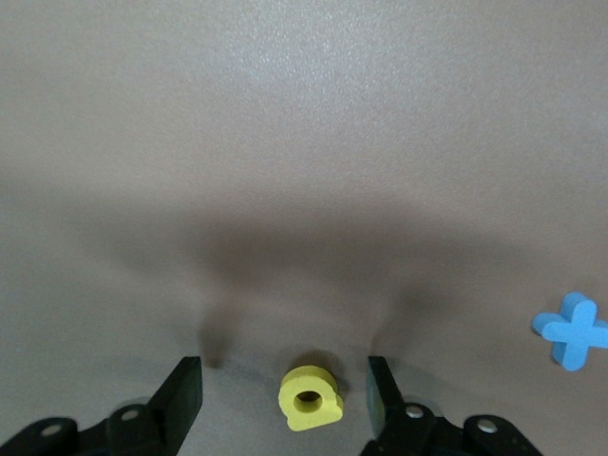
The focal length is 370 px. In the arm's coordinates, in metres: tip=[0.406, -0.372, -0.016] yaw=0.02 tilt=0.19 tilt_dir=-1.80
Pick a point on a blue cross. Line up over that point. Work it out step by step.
Blue cross: pixel (573, 331)
Going straight down, the gripper lands at: (283, 371)
Offset right in the picture ~ 0.112 m
Offset up in the picture ~ 0.030 m
Picture right, in the arm's axes = (cos(yaw), sin(yaw)) = (cos(0.02), sin(0.02)) = (1.000, 0.020)
Picture up, in the arm's axes = (-sin(yaw), cos(yaw)) = (-0.020, 1.000)
Move = offset right * picture right + offset up * picture up = 0.112 * (1.000, 0.020) + 0.030 * (-0.020, 1.000) = (0.111, 0.032) m
Target = tip + move = (0.406, -0.372) + (0.111, 0.032) = (0.517, -0.340) m
Length of the move = sqrt(0.111**2 + 0.032**2) = 0.116 m
Already lined up (within 0.02 m)? 0.116 >= 0.02, so no
